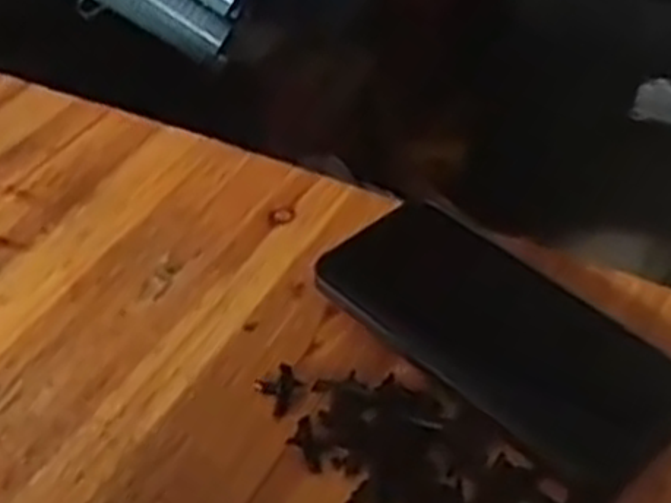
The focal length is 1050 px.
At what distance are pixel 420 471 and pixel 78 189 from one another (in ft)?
0.827

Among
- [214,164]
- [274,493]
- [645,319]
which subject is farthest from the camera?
[214,164]

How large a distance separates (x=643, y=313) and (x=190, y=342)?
0.673 feet

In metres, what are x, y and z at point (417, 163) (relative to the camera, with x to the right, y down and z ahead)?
(0.115, -0.125, 1.492)

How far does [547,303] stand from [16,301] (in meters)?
0.250

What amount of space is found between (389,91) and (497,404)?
3.271 ft

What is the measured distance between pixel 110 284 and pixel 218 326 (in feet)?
0.206

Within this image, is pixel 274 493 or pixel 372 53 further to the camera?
pixel 372 53

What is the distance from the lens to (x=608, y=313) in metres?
0.479

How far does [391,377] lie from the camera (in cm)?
46.3

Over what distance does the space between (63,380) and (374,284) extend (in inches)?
5.78

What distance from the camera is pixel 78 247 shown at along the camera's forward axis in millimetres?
532

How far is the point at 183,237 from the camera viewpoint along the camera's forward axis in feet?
1.735

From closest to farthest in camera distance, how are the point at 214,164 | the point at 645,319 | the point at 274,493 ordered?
the point at 274,493 < the point at 645,319 < the point at 214,164

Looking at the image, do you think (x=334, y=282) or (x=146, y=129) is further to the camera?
(x=146, y=129)

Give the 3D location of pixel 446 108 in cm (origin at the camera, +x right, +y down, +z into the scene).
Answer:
(15.9, -20.4, 151.0)

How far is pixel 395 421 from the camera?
43.9cm

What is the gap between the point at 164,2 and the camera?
0.789 m

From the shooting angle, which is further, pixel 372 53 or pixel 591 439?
pixel 372 53

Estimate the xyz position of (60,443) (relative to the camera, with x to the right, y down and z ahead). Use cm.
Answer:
(-11.5, 8.0, 43.9)

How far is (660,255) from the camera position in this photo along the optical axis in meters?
1.323

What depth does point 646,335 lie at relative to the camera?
0.478 metres

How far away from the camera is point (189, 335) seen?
48.4cm
